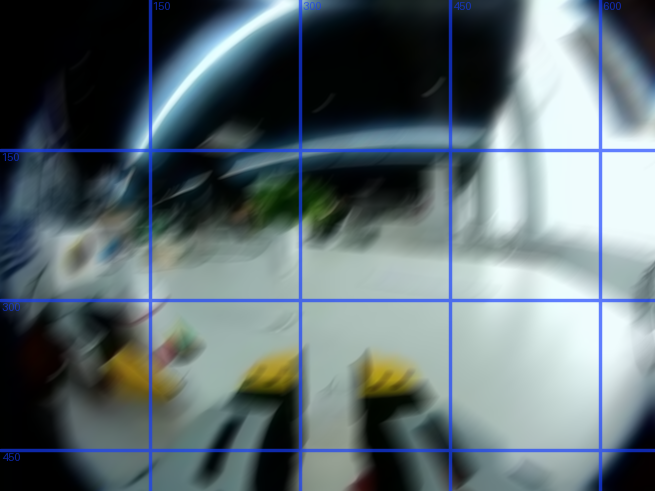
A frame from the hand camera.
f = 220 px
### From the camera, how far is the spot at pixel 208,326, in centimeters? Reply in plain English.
The camera is separated from the spot at pixel 208,326 by 23.3 cm.

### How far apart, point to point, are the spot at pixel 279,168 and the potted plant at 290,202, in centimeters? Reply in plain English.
Taking depth into account, the spot at pixel 279,168 and the potted plant at 290,202 are 471.3 cm apart.

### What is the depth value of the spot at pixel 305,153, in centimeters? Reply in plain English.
In this image, the depth of the spot at pixel 305,153 is roughly 435.1 cm.

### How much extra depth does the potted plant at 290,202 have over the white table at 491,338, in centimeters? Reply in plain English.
Along the viewing axis, the potted plant at 290,202 lies beyond the white table at 491,338 by 63.8 cm.

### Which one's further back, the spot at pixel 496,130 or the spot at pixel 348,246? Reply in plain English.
Of the spot at pixel 496,130 and the spot at pixel 348,246, the more distant from the viewpoint is the spot at pixel 496,130.

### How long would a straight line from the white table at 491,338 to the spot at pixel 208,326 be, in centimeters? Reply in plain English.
In the real scene, the white table at 491,338 and the spot at pixel 208,326 are separated by 36.0 cm, point to point.

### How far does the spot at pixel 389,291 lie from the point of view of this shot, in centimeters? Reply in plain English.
Along the camera's viewing axis, the spot at pixel 389,291 is 41.1 cm out.

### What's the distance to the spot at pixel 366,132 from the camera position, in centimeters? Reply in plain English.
From the viewpoint of this photo, the spot at pixel 366,132 is 339.8 cm away.

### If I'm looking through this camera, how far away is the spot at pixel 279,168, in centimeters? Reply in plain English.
The camera sees the spot at pixel 279,168 at a depth of 499.1 cm.

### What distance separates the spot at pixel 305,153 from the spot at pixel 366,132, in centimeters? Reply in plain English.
From the spot at pixel 305,153 to the spot at pixel 366,132 it is 153.7 cm.

